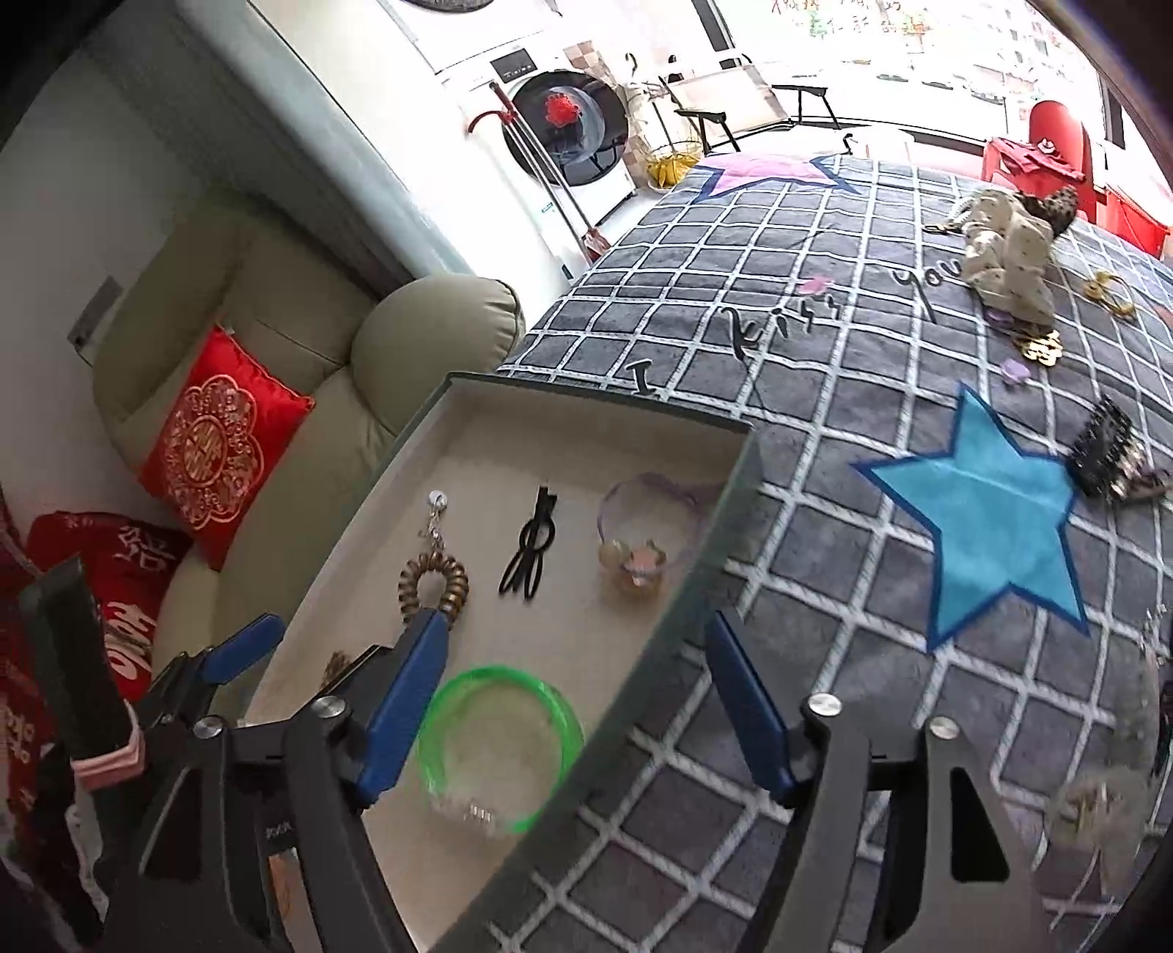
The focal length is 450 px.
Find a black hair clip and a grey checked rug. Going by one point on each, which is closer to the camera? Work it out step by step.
Black hair clip: at (530, 547), depth ≈ 22.0 cm
Grey checked rug: at (880, 352), depth ≈ 19.0 cm
Compare the depths: 19.0 < 22.0
Answer: grey checked rug
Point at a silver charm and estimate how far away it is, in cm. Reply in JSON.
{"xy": [435, 512], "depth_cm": 26.4}
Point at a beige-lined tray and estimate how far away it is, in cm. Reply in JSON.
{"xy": [580, 411], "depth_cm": 22.9}
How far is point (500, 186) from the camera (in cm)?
94.2
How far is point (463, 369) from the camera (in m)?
0.516
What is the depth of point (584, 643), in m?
0.186
